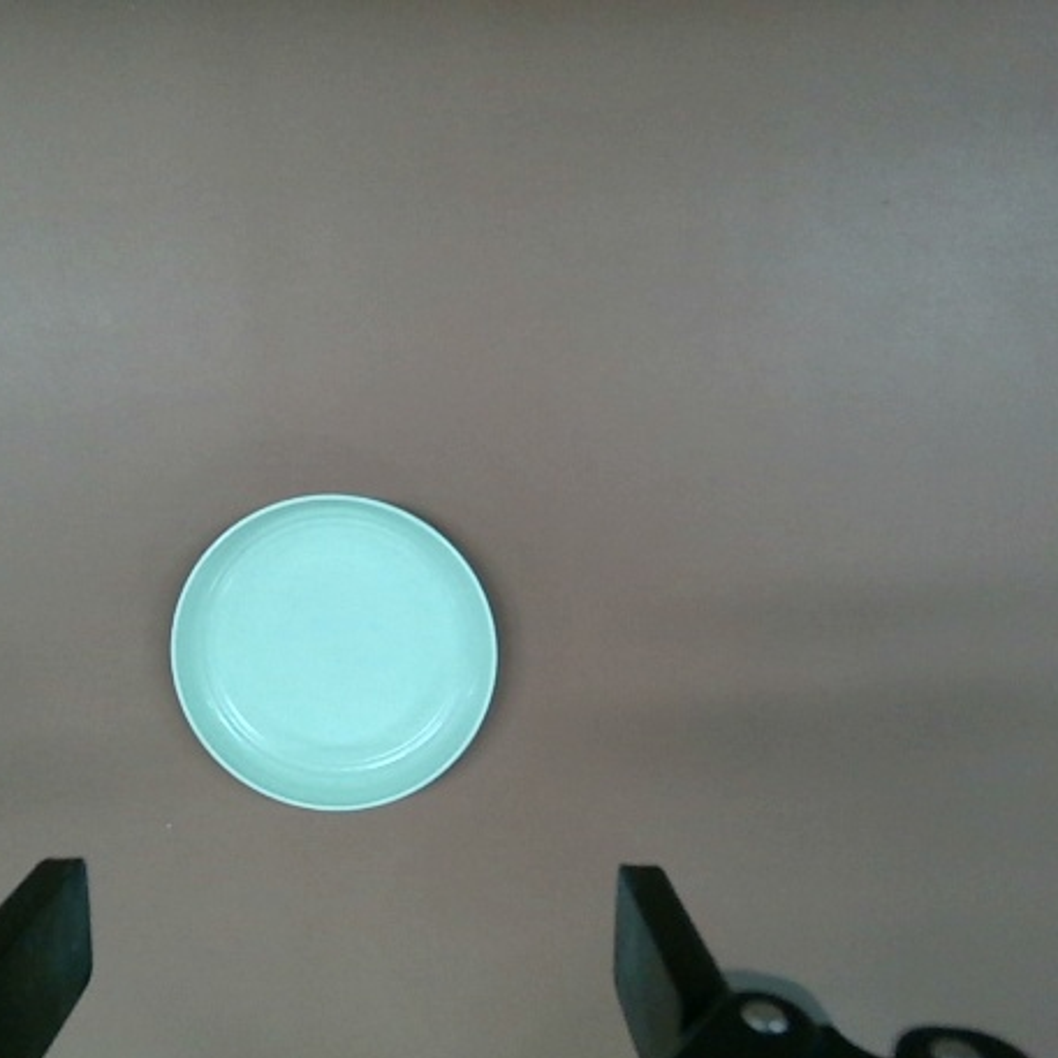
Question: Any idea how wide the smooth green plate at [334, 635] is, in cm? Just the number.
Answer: 19.8

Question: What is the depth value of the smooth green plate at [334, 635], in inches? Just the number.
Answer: 22.1

